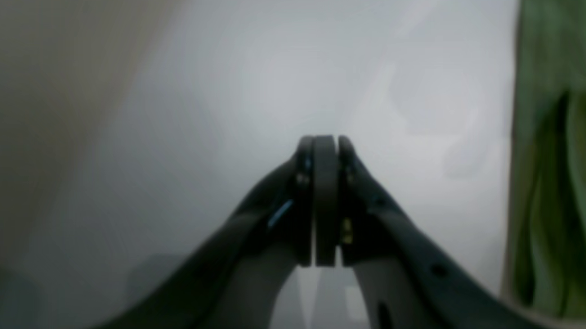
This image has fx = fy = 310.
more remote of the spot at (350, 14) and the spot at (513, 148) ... the spot at (350, 14)
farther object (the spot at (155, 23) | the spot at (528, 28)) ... the spot at (155, 23)
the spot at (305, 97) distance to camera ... 17 cm
